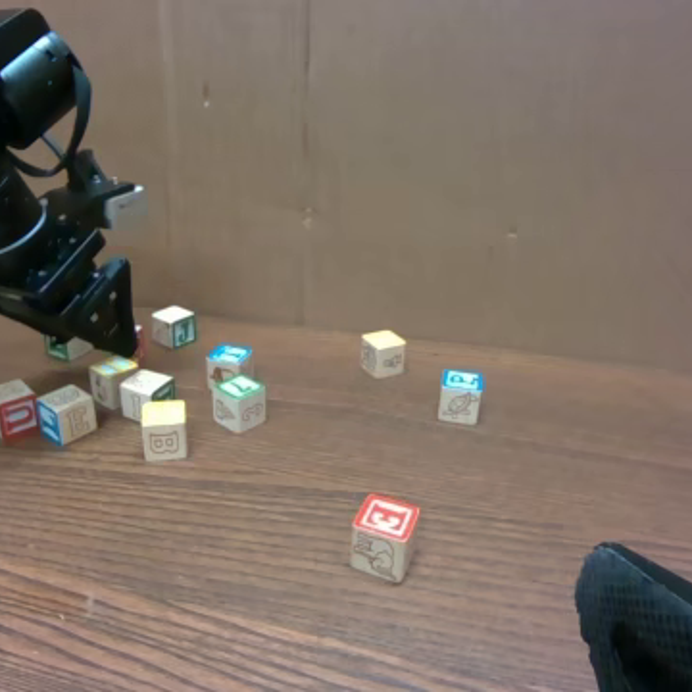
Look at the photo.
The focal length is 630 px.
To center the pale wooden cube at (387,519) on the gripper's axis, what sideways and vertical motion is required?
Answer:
Right 5.6 centimeters, down 15.4 centimeters
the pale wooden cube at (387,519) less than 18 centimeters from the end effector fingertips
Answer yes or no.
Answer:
No
